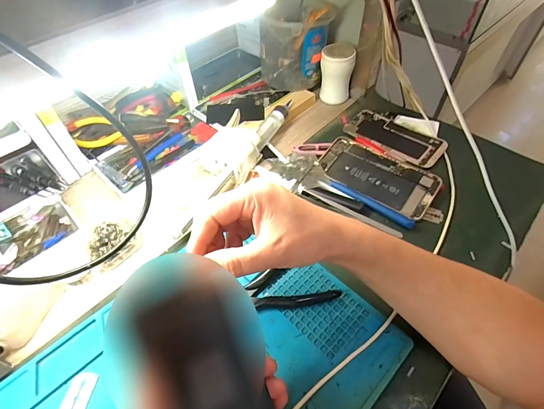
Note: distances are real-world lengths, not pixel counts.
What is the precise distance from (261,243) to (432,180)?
0.954 feet

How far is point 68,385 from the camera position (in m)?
0.295

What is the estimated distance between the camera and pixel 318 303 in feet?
1.110

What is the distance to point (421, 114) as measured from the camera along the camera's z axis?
1.674ft

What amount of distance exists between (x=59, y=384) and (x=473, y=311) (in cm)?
36.7

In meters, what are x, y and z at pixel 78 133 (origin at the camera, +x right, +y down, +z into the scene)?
(-0.294, -0.108, 0.494)

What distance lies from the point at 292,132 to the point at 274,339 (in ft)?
1.051

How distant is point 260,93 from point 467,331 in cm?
47.3

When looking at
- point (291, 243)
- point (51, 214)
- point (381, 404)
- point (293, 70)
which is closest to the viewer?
point (291, 243)

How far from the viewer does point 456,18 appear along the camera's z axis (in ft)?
3.146

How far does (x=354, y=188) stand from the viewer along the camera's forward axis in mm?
433

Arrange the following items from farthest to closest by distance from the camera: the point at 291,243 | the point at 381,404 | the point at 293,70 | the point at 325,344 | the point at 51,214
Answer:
the point at 293,70 → the point at 51,214 → the point at 325,344 → the point at 381,404 → the point at 291,243

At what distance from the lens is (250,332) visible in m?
0.321

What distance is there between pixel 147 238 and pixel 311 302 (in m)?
0.214

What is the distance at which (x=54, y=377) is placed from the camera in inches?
11.79

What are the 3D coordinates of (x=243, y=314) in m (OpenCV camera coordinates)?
(-0.029, 0.110, 0.327)

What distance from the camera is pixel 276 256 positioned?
237 millimetres

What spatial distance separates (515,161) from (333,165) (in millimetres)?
237

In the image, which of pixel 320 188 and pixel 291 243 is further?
pixel 320 188

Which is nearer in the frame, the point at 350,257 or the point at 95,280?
the point at 350,257

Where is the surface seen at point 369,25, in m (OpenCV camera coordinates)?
(0.144, -0.263, 0.478)

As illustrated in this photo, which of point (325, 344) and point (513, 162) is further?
point (513, 162)

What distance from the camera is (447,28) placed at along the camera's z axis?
1.006 meters
